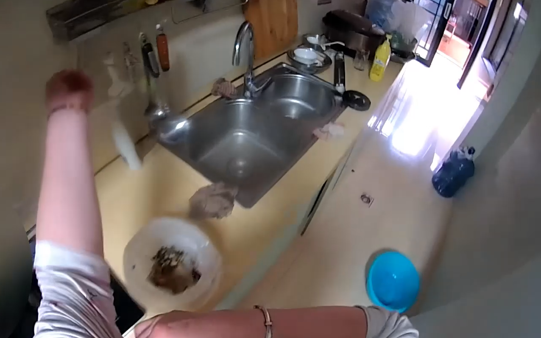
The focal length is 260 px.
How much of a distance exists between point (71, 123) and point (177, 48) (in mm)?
652

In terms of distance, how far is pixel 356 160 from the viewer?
2.006 m

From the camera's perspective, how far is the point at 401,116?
14.934 feet

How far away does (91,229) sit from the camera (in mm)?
252

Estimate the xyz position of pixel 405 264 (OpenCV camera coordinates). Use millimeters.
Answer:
(821, 546, 1338)

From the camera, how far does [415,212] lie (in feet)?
5.433

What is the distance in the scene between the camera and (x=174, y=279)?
0.504m

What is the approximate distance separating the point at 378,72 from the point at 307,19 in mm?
864

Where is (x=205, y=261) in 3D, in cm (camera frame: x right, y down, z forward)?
(-12.3, 18.0, 47.4)

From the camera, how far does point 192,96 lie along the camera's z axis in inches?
39.76

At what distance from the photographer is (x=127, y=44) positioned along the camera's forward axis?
462mm

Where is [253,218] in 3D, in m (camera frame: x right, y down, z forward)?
(-0.046, 0.134, 0.698)

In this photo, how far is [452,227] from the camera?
150.5 cm

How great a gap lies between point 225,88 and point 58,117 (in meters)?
0.837

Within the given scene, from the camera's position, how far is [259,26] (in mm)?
960
